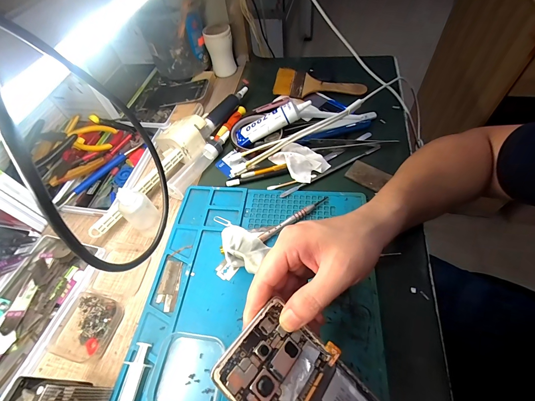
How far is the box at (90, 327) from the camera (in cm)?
28.4
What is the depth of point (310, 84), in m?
0.477
